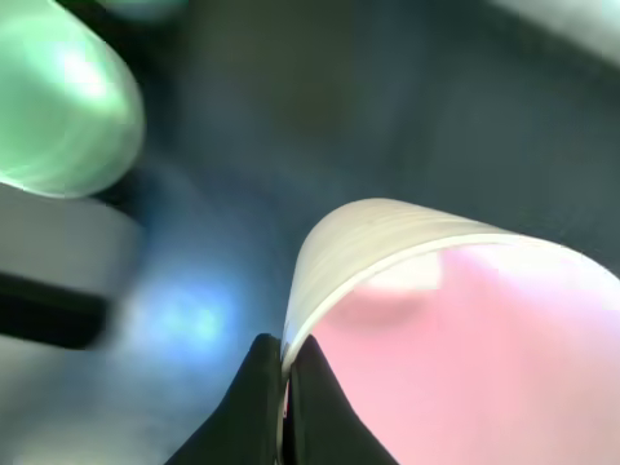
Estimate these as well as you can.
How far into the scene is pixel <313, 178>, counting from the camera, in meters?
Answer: Around 0.290 m.
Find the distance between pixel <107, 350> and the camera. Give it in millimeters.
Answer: It's 270 mm away.
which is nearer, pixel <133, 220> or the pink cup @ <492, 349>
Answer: The pink cup @ <492, 349> is closest.
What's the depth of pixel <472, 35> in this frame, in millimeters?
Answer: The camera is 307 mm from pixel <472, 35>.
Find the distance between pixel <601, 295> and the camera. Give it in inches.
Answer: 4.3 in, roughly.
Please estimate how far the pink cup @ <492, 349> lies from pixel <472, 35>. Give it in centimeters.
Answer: Roughly 24.9 cm in a straight line.
